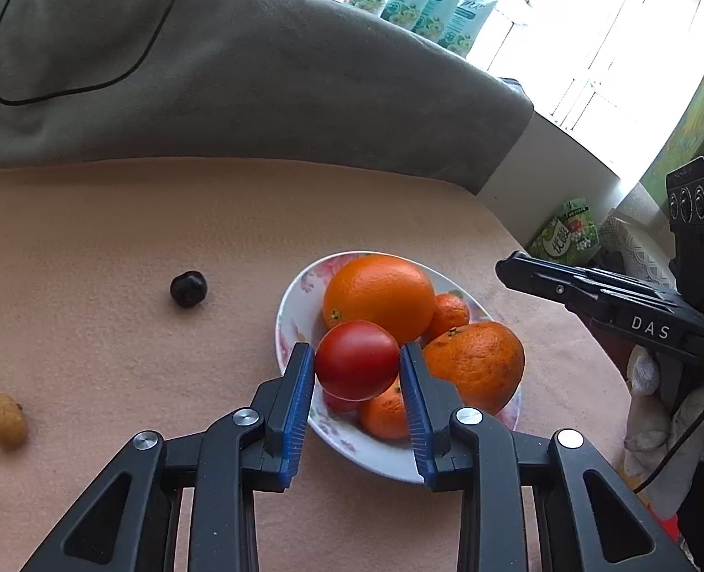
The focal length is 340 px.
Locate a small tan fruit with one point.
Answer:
[5, 420]

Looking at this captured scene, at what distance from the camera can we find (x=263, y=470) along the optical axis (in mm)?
70

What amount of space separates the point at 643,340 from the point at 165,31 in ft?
1.203

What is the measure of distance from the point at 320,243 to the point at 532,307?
10.16 inches

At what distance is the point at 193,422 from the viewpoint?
0.161 m

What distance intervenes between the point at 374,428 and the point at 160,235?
20.6cm

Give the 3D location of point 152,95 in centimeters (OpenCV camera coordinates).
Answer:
(-16.4, -15.2, 21.0)

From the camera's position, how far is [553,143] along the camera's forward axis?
520mm

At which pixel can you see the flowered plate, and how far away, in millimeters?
[290,300], 208 millimeters

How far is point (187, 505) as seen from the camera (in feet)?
0.409

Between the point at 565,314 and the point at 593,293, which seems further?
the point at 565,314

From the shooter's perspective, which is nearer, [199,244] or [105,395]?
[105,395]

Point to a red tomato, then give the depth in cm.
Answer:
(358,359), 11.8 cm

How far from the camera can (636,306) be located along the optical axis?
113 millimetres

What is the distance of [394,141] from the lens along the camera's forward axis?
0.386 m

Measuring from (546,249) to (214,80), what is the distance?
2.638ft

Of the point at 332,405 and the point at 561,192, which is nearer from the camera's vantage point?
the point at 332,405

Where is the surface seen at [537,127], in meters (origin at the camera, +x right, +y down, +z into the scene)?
(0.315, -0.264, 0.470)

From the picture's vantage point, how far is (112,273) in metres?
0.195

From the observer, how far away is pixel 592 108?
1.446 metres
